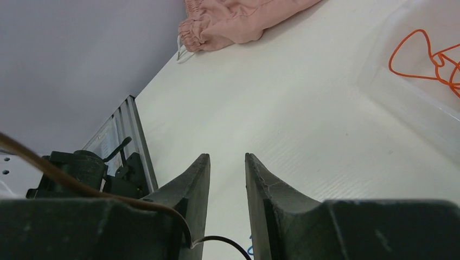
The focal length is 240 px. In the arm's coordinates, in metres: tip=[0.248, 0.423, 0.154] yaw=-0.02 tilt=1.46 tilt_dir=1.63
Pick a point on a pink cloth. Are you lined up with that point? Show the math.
Pink cloth: pixel (224, 23)
Going straight down, the gripper lands at: (302, 203)
Offset right in the image: about -0.065 m
Offset up in the image: about 0.298 m
Image right, in the arm's axes = (cos(yaw), sin(yaw)) = (cos(-0.02), sin(-0.02)) = (1.000, -0.020)
Image up, in the arm's axes = (-sin(yaw), cos(yaw)) = (0.020, 1.000)
Move = offset right * image right + offset up * image up = -0.065 * (1.000, -0.020) + 0.298 * (0.020, 1.000) = (-0.059, 0.299) m
Target = tip + move = (0.248, 0.423) + (-0.059, 0.299) = (0.189, 0.722) m
Distance to move = sqrt((-0.059)^2 + 0.299^2) = 0.305 m
Lined up (within 0.02 m)? 0.305 >= 0.02, so no
